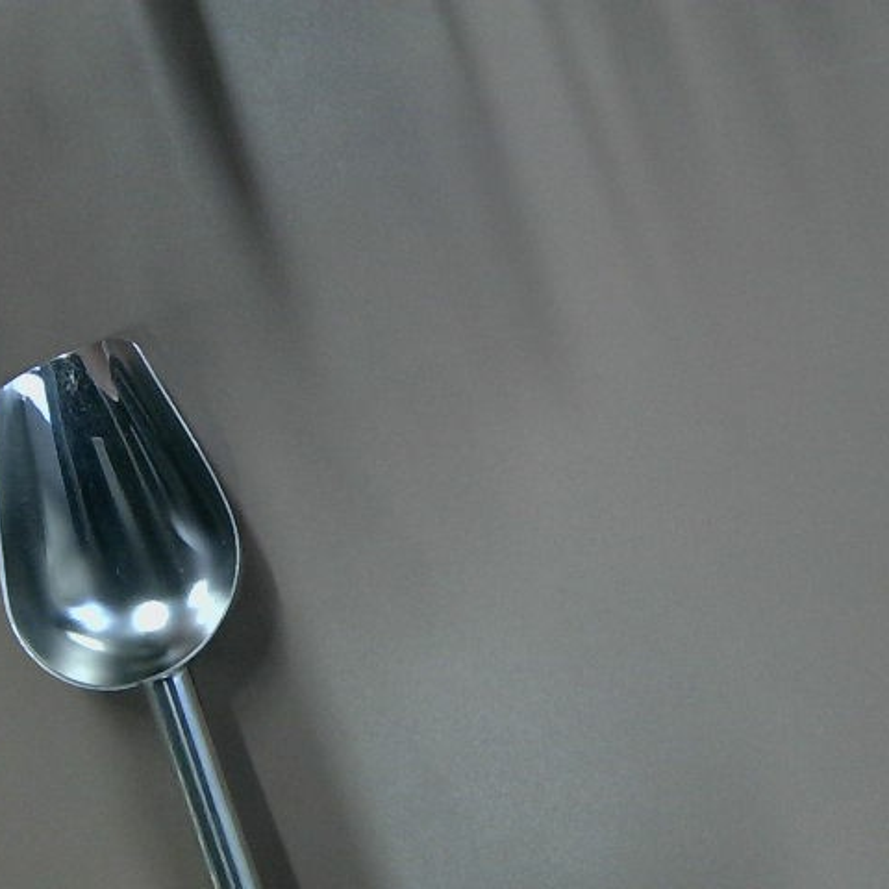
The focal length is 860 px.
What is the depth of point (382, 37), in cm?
38.2
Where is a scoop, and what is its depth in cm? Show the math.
Position in the image: (108, 545)
Endpoints: (16, 633), (229, 609)
Size in pixels = sqrt((229 - 16)^2 + (633 - 609)^2) = 214 px
True size ≈ 8.6 cm
Distance from the camera = focal length * true size / size in pixels = 860 * 8.6 / 214 = 34.6 cm
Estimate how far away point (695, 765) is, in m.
0.381
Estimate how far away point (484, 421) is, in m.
0.381
